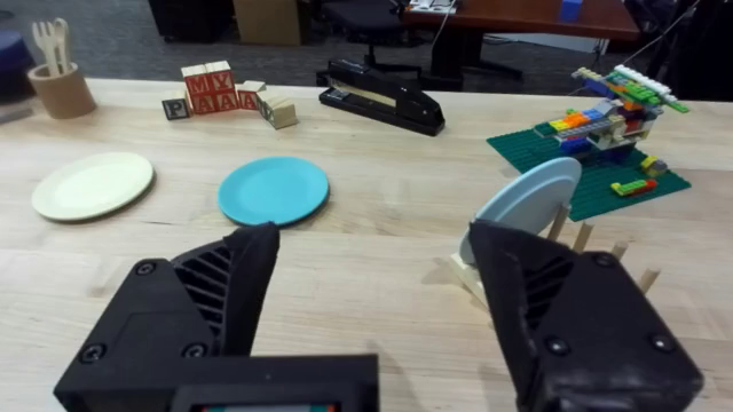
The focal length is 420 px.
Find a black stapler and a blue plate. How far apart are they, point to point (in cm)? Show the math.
Black stapler: pixel (368, 93), depth ~ 56.5 cm
Blue plate: pixel (273, 190), depth ~ 44.7 cm
Offset in the image plane ~ 16.7 cm
Depth offset = 56.5 - 44.7 = 11.8 cm
Straight-line distance = sqrt(offset in the image plane**2 + depth offset**2) = sqrt(16.7**2 + 11.8**2) = 20.4 cm
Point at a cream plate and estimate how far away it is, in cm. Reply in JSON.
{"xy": [97, 183], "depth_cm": 45.5}
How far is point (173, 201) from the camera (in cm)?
43.7
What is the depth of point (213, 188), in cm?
45.5
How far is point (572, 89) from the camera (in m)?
2.543
